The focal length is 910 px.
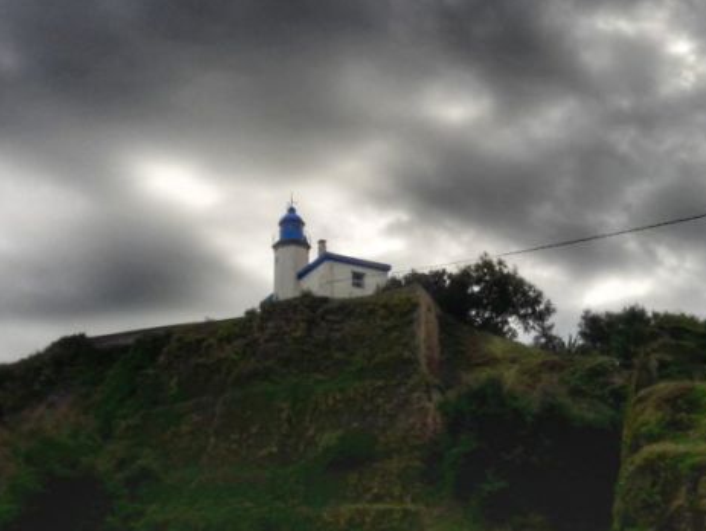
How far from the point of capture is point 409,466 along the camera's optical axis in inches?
844

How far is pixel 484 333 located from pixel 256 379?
23.6ft

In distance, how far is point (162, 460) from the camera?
2451 cm

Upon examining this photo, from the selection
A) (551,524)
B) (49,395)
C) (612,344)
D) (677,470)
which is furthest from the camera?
(49,395)

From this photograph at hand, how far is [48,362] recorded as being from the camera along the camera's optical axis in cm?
3060

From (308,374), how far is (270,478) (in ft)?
12.7

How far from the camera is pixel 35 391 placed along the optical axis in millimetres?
29726

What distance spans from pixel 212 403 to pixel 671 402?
13.8 meters

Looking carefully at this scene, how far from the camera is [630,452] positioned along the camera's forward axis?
16.1 metres

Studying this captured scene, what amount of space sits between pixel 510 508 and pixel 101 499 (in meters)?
9.72

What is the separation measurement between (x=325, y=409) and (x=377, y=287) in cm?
1058

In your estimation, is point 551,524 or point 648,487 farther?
point 551,524

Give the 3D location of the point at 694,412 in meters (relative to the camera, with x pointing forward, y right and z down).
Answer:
(15.56, 5.78, 2.50)

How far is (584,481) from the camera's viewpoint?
18.3 meters

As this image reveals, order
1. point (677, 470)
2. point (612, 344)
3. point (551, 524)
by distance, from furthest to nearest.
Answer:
point (612, 344), point (551, 524), point (677, 470)

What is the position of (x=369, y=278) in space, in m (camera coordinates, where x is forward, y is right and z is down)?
(34.61, 0.63, 0.50)

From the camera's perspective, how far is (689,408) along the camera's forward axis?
1570cm

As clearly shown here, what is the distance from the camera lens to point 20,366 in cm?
3056

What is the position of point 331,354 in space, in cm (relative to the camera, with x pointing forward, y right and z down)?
(2562, -61, 253)

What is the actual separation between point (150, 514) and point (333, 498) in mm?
4646

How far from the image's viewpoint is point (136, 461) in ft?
79.4

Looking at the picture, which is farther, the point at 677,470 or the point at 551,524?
the point at 551,524

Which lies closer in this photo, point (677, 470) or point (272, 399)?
point (677, 470)
